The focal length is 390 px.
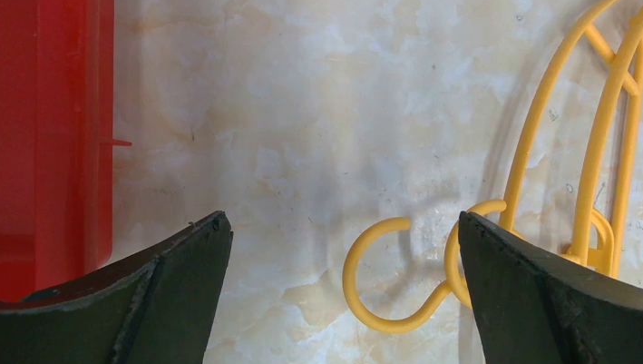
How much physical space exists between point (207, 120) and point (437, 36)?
0.447ft

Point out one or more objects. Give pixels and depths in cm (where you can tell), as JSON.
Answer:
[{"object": "table", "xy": [316, 90], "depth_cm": 21.1}, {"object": "yellow hangers", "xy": [533, 126]}]

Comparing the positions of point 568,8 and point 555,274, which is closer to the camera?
point 555,274

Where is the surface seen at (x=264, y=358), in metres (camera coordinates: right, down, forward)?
(-0.030, 0.095, 0.214)

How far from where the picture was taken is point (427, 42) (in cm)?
21.8

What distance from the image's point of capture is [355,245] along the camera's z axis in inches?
8.14

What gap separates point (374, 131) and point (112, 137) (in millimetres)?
133

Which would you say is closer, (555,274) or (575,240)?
(555,274)

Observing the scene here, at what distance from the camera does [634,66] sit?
0.772ft

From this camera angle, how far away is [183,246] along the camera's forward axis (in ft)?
0.360

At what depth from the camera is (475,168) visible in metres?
0.226

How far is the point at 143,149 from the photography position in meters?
0.201

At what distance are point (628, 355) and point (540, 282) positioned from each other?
0.027 m

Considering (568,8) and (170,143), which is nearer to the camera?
(170,143)

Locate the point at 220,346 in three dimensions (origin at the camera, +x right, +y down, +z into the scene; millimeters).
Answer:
(-53, 86, 211)

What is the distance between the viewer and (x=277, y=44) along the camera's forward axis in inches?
8.17

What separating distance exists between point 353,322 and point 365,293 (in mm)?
17

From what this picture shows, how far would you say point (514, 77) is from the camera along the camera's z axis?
0.226 metres
